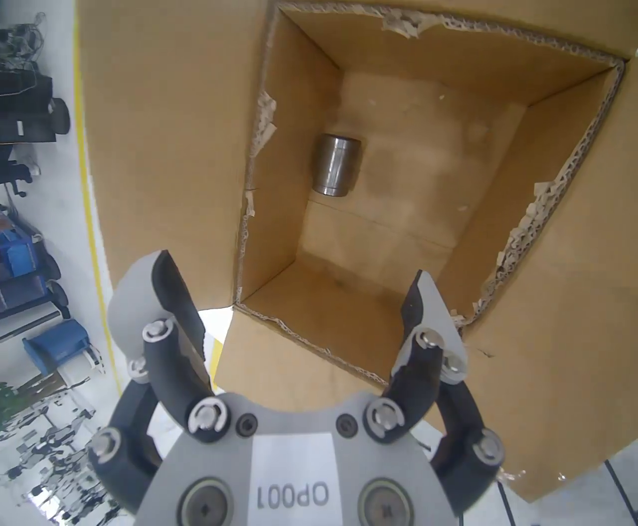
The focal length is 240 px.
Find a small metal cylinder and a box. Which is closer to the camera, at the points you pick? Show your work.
Small metal cylinder: pixel (336, 165), depth ≈ 29.2 cm
Box: pixel (164, 124), depth ≈ 16.7 cm
Comparison: 16.7 < 29.2
Closer to the camera: box
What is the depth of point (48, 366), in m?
2.520
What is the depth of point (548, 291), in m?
0.145
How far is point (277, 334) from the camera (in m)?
0.285
